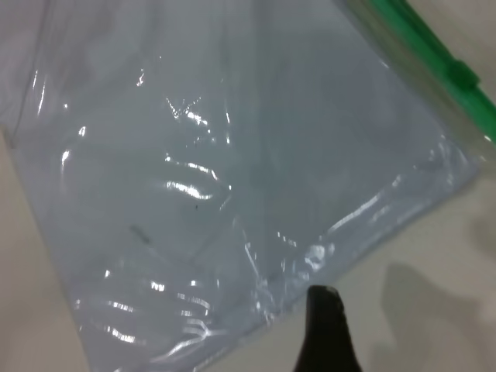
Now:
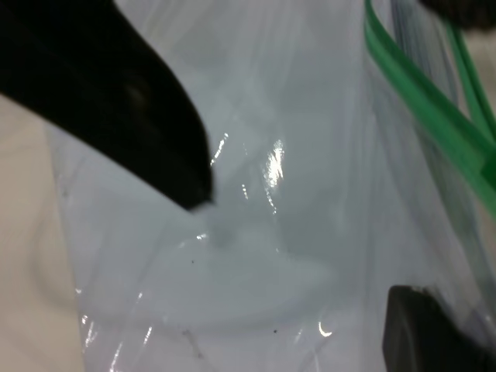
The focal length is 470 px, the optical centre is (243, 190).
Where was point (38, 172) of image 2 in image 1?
out of view
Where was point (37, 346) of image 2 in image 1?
[53, 338]
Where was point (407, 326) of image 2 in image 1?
on the gripper
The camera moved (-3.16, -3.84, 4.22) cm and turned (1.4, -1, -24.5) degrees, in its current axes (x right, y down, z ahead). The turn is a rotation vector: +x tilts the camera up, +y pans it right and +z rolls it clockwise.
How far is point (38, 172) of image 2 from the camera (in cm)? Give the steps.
In image 1: out of view, so can't triangulate
Estimated depth: about 27.7 cm
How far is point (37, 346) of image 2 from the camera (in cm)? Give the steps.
In image 1: (53, 338)
Lens distortion: small
Corrected for the turn = (53, 338) rotated by (-1.4, 1, 24.5) degrees = (15, 259)
Parallax in y = 259 - 346 = -87 px
Pixels from centre = 259 - 190 = 69 px
Depth = (focal length * move down - pixels from centre * move ahead) / parallax = (470 * (-3.84) - 69 * 4.22) / (-87) = (-1804.8 - 291.18) / (-87) = -2095.98 / (-87) = 24.1 cm
